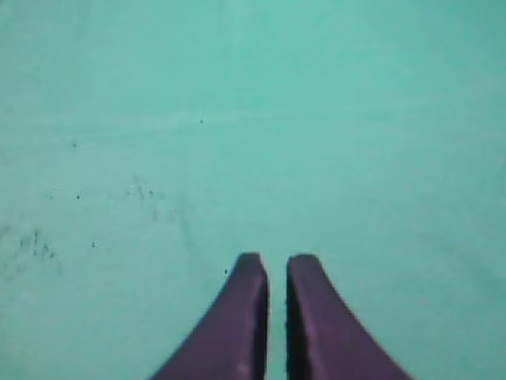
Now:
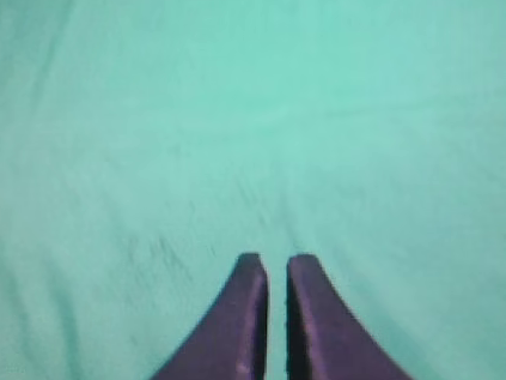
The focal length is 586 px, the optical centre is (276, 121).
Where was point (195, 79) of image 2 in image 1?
[108, 83]
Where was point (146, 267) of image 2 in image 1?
[12, 259]
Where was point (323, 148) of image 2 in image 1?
[234, 150]
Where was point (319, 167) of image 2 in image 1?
[227, 167]
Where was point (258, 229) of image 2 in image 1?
[150, 224]
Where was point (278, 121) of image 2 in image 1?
[189, 124]
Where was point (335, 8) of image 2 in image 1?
[264, 31]
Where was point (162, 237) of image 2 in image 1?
[37, 229]
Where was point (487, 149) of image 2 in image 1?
[403, 157]
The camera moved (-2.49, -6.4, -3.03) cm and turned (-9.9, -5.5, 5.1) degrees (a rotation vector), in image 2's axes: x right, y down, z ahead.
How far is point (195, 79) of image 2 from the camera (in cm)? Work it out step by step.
In image 1: (108, 83)
Lens distortion: small
Without the rotation = (108, 83) rotated by (9.9, 5.5, -5.1) degrees = (157, -6)
Shift in y = -6 − 79 = -85 px
Pixels from centre = -6 − 121 = -127 px
Depth = (focal length × move down − pixels from centre × move ahead) ÷ shift = (586 × (-6.4) − (-127) × (-3.03)) ÷ (-85) = (-3750.4 − 384.81) ÷ (-85) = -4135.21 ÷ (-85) = 48.6 cm
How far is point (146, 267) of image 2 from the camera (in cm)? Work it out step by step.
In image 1: (12, 259)
Lens distortion: small
Without the rotation = (12, 259) rotated by (9.9, 5.5, -5.1) degrees = (91, 171)
Shift in y = 171 − 267 = -96 px
Pixels from centre = 171 − 121 = 50 px
Depth = (focal length × move down − pixels from centre × move ahead) ÷ shift = (586 × (-6.4) − 50 × (-3.03)) ÷ (-96) = (-3750.4 − (-151.5)) ÷ (-96) = -3598.9 ÷ (-96) = 37.5 cm
